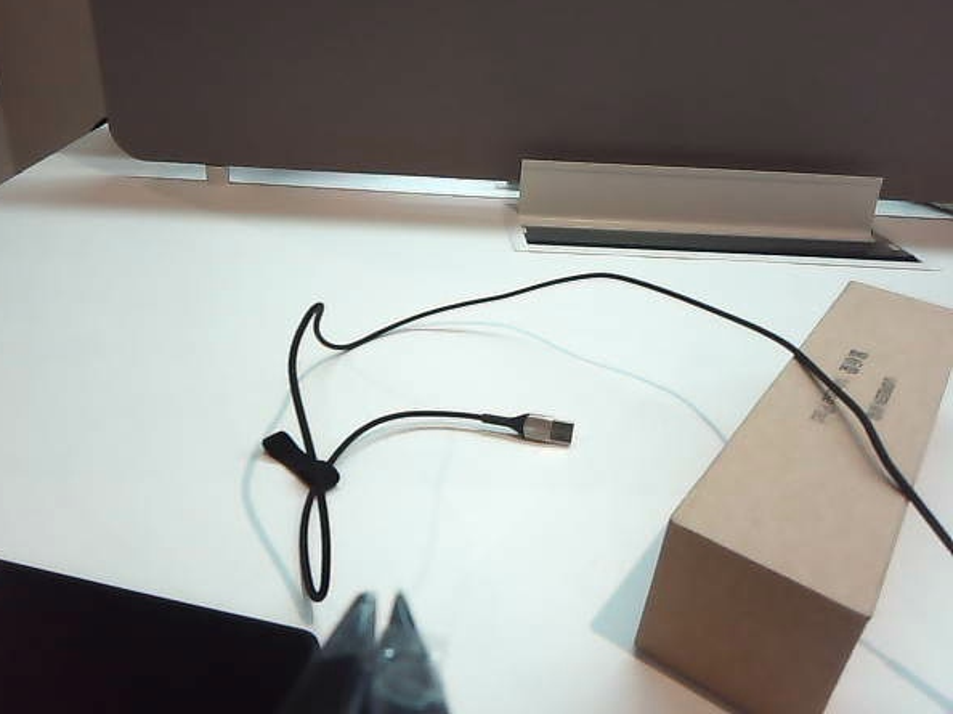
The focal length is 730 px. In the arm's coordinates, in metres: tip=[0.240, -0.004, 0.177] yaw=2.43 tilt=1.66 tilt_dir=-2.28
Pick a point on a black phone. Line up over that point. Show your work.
Black phone: at (20, 637)
Going straight down, the gripper lands: below the image
Error right in the image ~ -0.145 m
Error up in the image ~ 0.125 m
Image right, in the arm's axes = (cos(yaw), sin(yaw)) = (cos(2.43), sin(2.43)) = (-0.757, 0.653)
Image up, in the arm's axes = (-sin(yaw), cos(yaw)) = (-0.653, -0.757)
Move = error right * image right + error up * image up = -0.145 * (-0.757, 0.653) + 0.125 * (-0.653, -0.757) = (0.028, -0.189) m
New position = tip + move = (0.240, -0.004) + (0.028, -0.189) = (0.268, -0.193) m
Distance to move = sqrt(0.028**2 + (-0.189)**2) = 0.191 m
Lined up to begin with (within 0.02 m)? 0.191 >= 0.02, so no
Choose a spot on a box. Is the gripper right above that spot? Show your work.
Box: at (780, 541)
Going straight down, the gripper lands: below the image
Error right in the image ~ 0.124 m
Error up in the image ~ 0.131 m
Image right, in the arm's axes = (cos(yaw), sin(yaw)) = (cos(2.43), sin(2.43)) = (-0.757, 0.653)
Image up, in the arm's axes = (-sin(yaw), cos(yaw)) = (-0.653, -0.757)
Move = error right * image right + error up * image up = 0.124 * (-0.757, 0.653) + 0.131 * (-0.653, -0.757) = (-0.179, -0.018) m
New position = tip + move = (0.240, -0.004) + (-0.179, -0.018) = (0.061, -0.022) m
Distance to move = sqrt((-0.179)**2 + (-0.018)**2) = 0.180 m
Lined up (within 0.02 m)? 0.180 >= 0.02, so no
